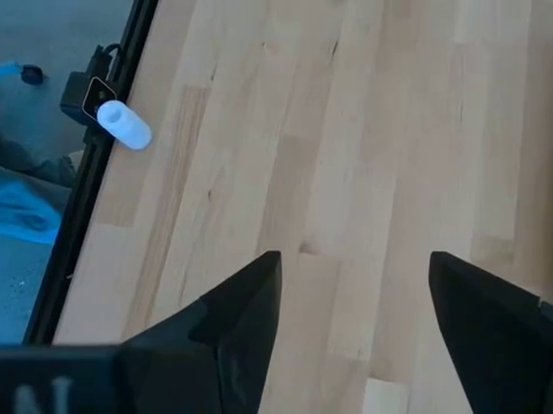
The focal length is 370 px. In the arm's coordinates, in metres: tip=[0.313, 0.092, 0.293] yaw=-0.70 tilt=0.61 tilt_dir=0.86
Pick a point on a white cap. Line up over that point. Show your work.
White cap: at (118, 119)
Going straight down, the gripper lands at: (326, 288)
Gap right in the picture ≈ -0.214 m
Gap up in the picture ≈ 0.166 m
Picture right, in the arm's axes = (cos(yaw), sin(yaw)) = (cos(-0.70), sin(-0.70)) = (0.765, -0.644)
Picture up, in the arm's axes = (-sin(yaw), cos(yaw)) = (0.644, 0.765)
Move = gap right * picture right + gap up * picture up = -0.214 * (0.765, -0.644) + 0.166 * (0.644, 0.765) = (-0.057, 0.265) m
Goal = tip + move = (0.313, 0.092) + (-0.057, 0.265) = (0.256, 0.357) m
Distance to move = sqrt((-0.057)^2 + 0.265^2) = 0.271 m
Lined up before moving (within 0.02 m)? 0.271 >= 0.02, so no
